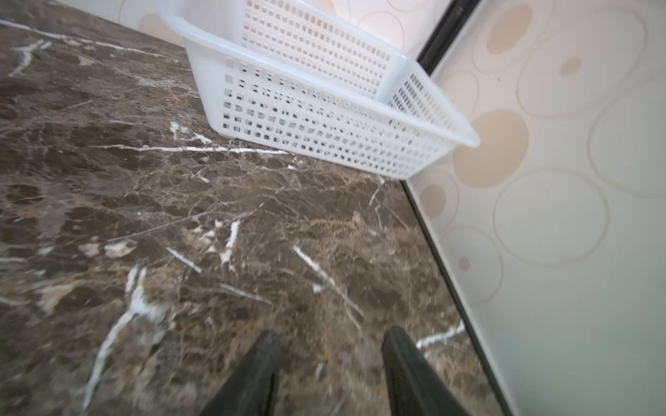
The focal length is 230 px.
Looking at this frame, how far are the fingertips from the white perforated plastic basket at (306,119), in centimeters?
20
